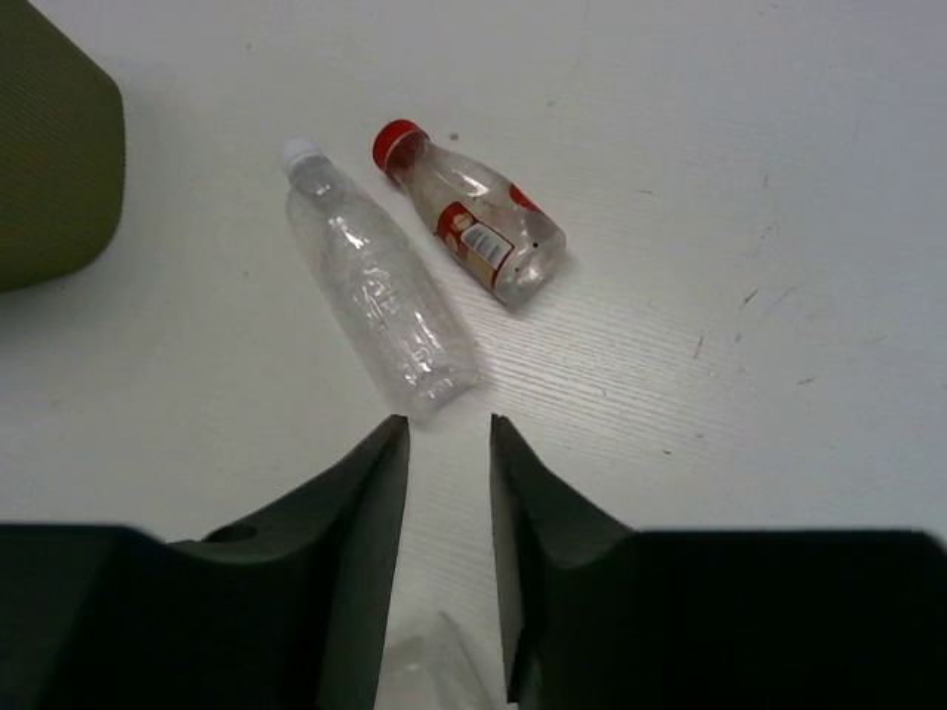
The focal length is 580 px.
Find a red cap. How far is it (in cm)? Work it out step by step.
Location: (400, 129)
Endpoints: (374, 160), (414, 125)
Size in the image = sqrt((414 - 374)**2 + (160 - 125)**2) = 53 px
Actual size ~ 3.6 cm
Depth = focal length * actual size / size in the image = 580 * 3.6 / 53 = 39.4 cm
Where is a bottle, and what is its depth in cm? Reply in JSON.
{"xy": [489, 222], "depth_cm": 35.3}
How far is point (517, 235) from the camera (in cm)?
34.5
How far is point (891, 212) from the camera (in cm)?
35.4
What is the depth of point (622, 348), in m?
0.372
